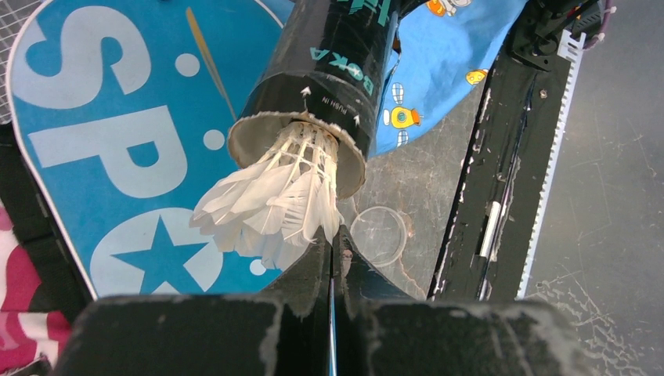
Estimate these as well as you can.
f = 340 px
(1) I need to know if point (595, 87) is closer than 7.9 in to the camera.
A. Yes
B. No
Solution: B. No
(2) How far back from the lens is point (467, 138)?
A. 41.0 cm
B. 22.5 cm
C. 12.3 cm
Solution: A. 41.0 cm
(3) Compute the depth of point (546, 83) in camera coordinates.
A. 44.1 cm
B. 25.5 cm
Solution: A. 44.1 cm
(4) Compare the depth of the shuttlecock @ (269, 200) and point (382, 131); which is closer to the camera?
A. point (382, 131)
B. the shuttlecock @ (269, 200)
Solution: B. the shuttlecock @ (269, 200)
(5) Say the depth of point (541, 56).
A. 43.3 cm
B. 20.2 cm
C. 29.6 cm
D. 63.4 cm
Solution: A. 43.3 cm
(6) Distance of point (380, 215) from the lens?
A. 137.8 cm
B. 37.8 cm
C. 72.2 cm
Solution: B. 37.8 cm
